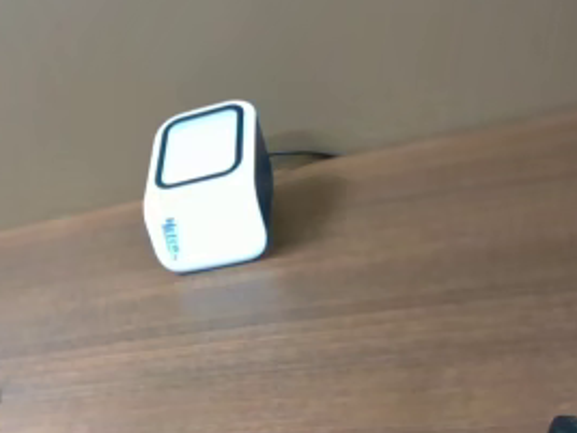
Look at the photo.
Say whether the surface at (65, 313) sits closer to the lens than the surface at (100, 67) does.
Yes.
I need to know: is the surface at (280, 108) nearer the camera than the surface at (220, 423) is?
No.
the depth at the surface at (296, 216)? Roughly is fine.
57 cm.
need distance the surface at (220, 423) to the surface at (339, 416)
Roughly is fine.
7 cm.
